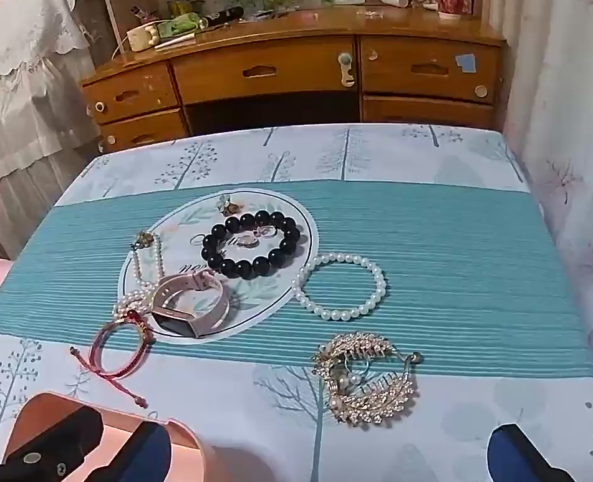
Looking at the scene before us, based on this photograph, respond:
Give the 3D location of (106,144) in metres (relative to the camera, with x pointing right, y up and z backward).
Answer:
(-0.647, 0.359, -1.176)

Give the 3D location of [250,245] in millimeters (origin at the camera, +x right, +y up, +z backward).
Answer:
(-44, -4, -371)

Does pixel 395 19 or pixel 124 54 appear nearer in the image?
pixel 395 19

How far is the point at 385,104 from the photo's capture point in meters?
0.93

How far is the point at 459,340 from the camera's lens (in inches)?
10.28

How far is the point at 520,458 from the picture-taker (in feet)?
0.25

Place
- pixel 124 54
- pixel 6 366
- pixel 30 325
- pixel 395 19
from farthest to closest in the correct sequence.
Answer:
1. pixel 124 54
2. pixel 395 19
3. pixel 30 325
4. pixel 6 366

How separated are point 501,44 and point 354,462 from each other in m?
0.93

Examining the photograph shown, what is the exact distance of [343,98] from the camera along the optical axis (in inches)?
37.60

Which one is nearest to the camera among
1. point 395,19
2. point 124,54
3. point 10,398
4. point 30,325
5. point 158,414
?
point 158,414

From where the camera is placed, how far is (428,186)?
0.41m

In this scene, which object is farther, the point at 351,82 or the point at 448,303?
the point at 351,82

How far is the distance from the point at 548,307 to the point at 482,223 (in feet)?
0.37

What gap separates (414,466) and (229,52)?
997mm

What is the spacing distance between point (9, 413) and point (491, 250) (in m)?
0.49

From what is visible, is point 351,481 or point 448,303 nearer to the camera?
point 351,481

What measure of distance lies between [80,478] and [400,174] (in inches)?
17.14

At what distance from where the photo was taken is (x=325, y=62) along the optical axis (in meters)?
0.89

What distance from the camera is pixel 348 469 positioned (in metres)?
0.20

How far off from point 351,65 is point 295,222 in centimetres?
66.4

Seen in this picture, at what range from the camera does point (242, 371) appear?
270 mm

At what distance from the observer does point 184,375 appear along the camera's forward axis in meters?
0.28

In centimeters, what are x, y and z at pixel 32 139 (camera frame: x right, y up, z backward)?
(-90.0, 40.2, -106.2)
